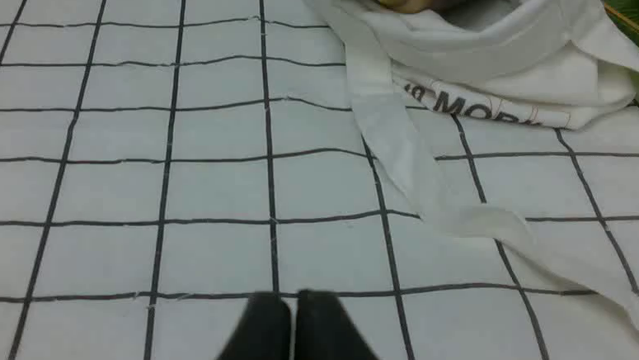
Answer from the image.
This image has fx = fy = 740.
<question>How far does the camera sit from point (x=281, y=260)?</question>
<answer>roughly 0.293 m</answer>
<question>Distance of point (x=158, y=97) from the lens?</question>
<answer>roughly 0.361 m</answer>
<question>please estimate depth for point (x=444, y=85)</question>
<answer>roughly 0.362 m</answer>
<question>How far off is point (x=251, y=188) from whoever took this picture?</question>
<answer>roughly 0.320 m</answer>
